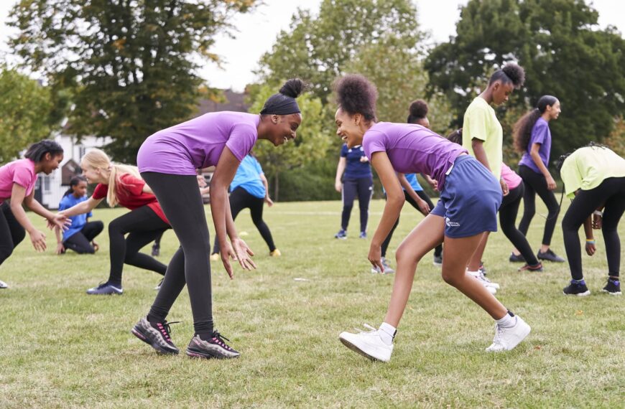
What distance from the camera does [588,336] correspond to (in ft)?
16.1

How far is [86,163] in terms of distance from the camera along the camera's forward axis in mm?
6848

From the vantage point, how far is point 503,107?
5006cm

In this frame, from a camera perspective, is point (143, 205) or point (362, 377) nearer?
point (362, 377)

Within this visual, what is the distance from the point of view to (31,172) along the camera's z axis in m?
6.85

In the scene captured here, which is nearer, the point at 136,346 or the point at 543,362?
the point at 543,362

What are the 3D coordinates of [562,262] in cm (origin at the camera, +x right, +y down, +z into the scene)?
(341, 79, 941)

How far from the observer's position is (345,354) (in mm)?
4566

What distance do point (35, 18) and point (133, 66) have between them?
515 cm

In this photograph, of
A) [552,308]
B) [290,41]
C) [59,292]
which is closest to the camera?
[552,308]

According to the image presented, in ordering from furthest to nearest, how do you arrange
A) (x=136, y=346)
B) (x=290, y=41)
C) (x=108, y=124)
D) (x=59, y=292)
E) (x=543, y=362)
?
(x=290, y=41) → (x=108, y=124) → (x=59, y=292) → (x=136, y=346) → (x=543, y=362)

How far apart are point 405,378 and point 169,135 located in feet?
7.12

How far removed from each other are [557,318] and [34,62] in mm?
33342

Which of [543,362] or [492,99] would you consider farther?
[492,99]

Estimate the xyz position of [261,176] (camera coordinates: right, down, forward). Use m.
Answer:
(-0.77, -0.43, 10.37)

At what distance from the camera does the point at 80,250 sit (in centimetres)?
1185

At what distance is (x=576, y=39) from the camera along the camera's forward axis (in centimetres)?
4653

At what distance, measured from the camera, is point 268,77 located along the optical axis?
54156 mm

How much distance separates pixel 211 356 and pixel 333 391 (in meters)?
1.13

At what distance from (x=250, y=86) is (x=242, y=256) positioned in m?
51.3

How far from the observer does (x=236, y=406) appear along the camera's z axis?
3467 mm

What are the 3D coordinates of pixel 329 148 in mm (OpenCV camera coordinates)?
(1231, -4060, 50250)

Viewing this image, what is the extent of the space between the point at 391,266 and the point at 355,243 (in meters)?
3.32
